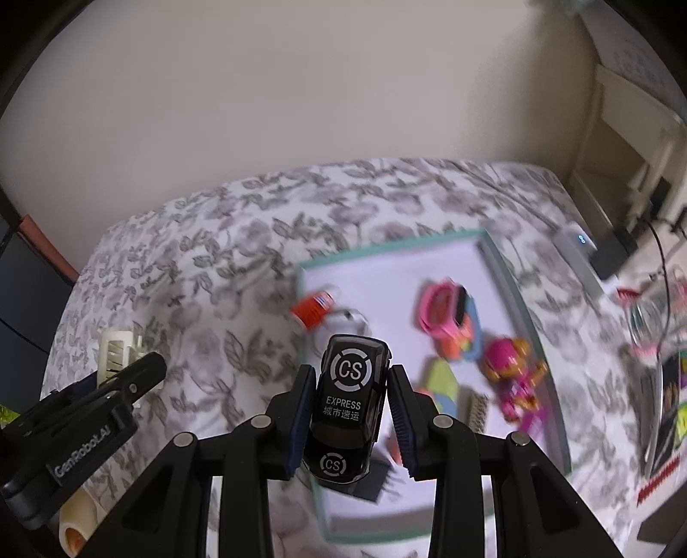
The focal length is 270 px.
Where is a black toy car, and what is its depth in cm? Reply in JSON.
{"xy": [350, 399], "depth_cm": 10.0}
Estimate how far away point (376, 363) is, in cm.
10.8
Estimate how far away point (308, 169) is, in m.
0.443
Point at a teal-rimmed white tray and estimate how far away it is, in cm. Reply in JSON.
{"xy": [507, 275], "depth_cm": 24.6}
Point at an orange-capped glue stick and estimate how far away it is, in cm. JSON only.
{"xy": [316, 307], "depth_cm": 24.9}
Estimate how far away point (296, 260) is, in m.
0.332
